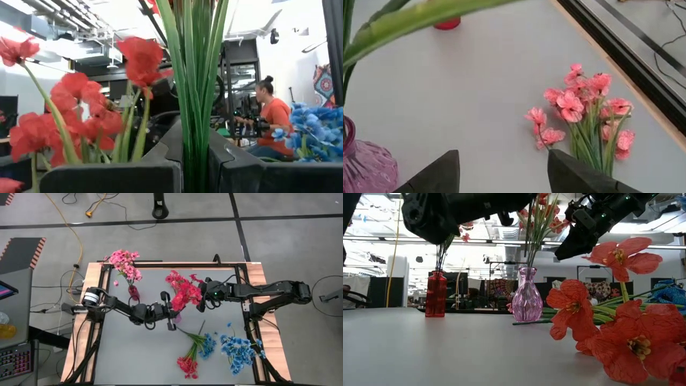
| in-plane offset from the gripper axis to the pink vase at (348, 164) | 117 millimeters left / 47 millimeters down |
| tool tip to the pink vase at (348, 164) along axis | 75 millimeters |
